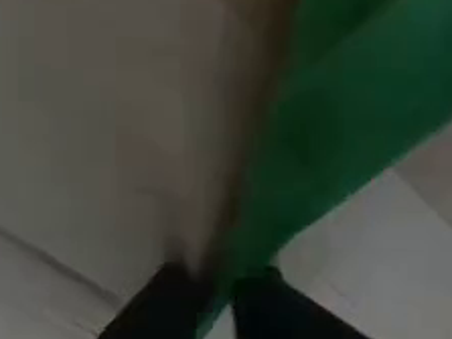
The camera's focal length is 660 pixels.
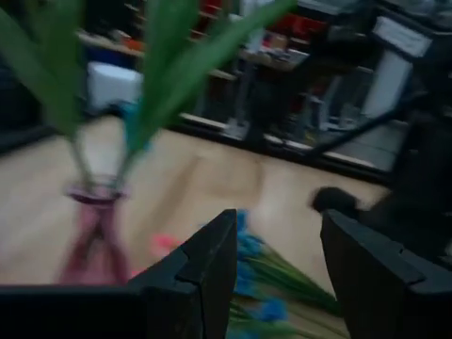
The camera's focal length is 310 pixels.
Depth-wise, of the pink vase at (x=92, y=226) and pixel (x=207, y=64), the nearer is pixel (x=207, y=64).
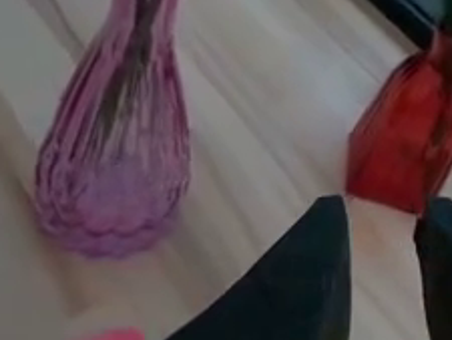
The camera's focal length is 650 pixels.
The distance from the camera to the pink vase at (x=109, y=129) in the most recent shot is 27.2 cm.
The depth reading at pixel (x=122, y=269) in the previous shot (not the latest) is 21.2 cm.
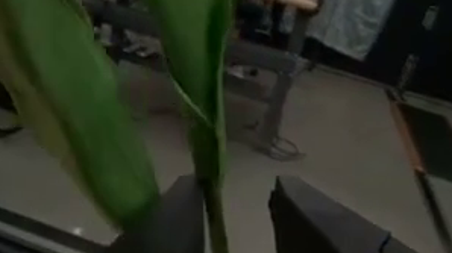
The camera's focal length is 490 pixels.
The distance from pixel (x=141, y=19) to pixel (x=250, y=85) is 89.5 cm.
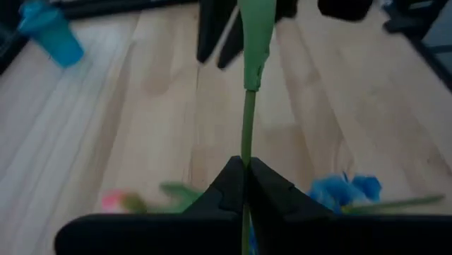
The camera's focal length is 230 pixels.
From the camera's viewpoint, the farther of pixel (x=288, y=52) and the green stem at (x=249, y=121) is pixel (x=288, y=52).
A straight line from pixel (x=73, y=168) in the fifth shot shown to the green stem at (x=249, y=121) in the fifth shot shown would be 29.0 cm long.
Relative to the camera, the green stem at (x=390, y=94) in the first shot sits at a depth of 8.3 cm.
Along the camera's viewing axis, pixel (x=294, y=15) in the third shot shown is 47.5 cm out.
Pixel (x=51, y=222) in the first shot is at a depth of 9.0 cm.
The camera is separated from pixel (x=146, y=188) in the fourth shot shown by 9.8 cm.
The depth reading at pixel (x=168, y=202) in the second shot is 45.8 cm.
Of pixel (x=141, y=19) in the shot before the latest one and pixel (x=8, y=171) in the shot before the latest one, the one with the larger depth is pixel (x=141, y=19) in the shot before the latest one.
